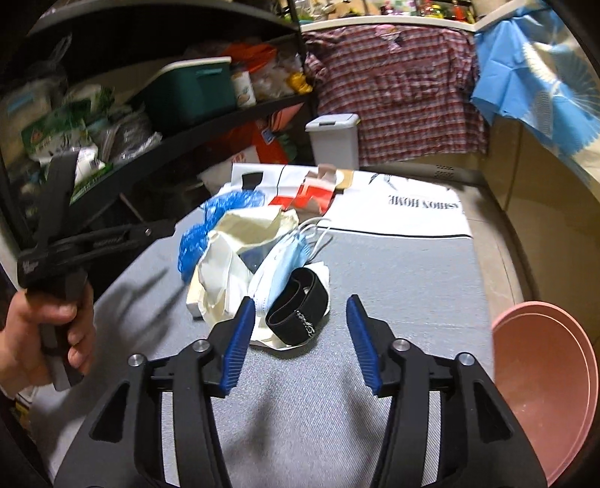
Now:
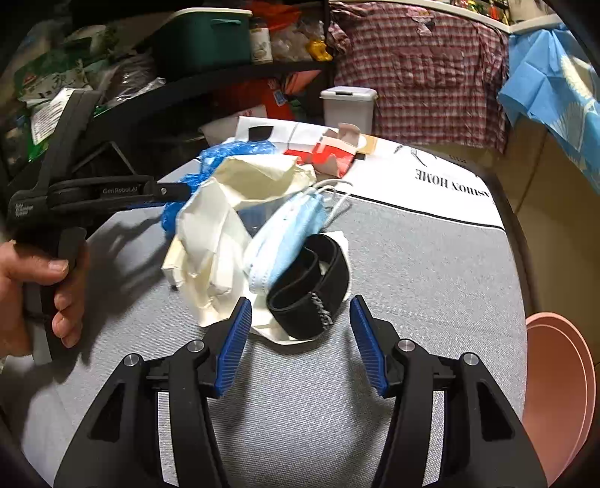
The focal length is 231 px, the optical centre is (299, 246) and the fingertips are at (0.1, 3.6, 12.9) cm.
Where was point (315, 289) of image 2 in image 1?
[300, 307]
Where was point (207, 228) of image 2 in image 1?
[219, 270]
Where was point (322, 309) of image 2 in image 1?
[306, 322]
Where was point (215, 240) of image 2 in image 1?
[225, 279]
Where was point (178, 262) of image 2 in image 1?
[200, 297]
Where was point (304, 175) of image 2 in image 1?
[288, 220]
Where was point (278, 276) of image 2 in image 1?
[273, 301]
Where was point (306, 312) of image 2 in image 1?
[294, 324]
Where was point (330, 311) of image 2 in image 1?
[312, 322]
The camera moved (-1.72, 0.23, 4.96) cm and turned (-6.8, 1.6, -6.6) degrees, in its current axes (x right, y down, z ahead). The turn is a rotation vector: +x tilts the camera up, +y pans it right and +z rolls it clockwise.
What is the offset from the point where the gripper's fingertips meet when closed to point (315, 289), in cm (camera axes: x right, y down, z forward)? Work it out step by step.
In image 1: (300, 307)
Lens distortion: small
With the camera's turn undone = (300, 307) rotated by (6.8, -1.6, 6.6) degrees = (288, 278)
Shift in x = 288 - 315 = -27 px
Pixels from centre = 288 - 299 = -11 px
Depth = (focal length · move right - pixels from centre · move ahead) / shift = (231 · (-1.72) - (-11) · 4.96) / (-27) = (-397.32 - (-54.56)) / (-27) = -342.76 / (-27) = 12.7 cm
Right of the camera = (x - centre x) · depth / focal length = (315 - 299) · 12.7 / 231 = 0.9 cm
Down from the camera = (y - centre y) · depth / focal length = (289 - 246) · 12.7 / 231 = 2.4 cm
From the fingertips = (right, down, depth) - fingertips = (0.9, 2.4, 12.7) - (0.1, 3.6, 12.9) = (0.8, -1.2, -0.2) cm
Between the fingers? maybe
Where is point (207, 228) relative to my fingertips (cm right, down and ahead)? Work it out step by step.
In image 1: (219, 270)
Lens distortion: small
With the camera's turn undone = (219, 270) rotated by (6.8, -1.6, 6.6) degrees = (211, 233)
Shift in y = 233 - 228 = 5 px, too small to triangulate
Depth by eye ≈ 12.6 cm
Right of the camera ≈ -5.3 cm
Down from the camera ≈ -1.0 cm
From the fingertips = (right, down, depth) - fingertips = (-5.3, -1.0, 12.6) - (0.1, 3.6, 12.9) = (-5.4, -4.6, -0.3) cm
Between the fingers? no
